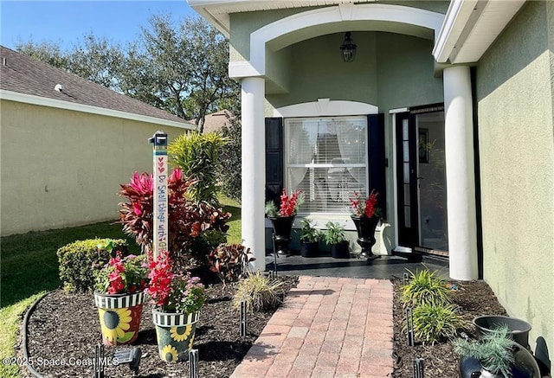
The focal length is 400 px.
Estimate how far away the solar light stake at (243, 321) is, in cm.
428.1
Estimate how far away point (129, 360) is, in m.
3.385
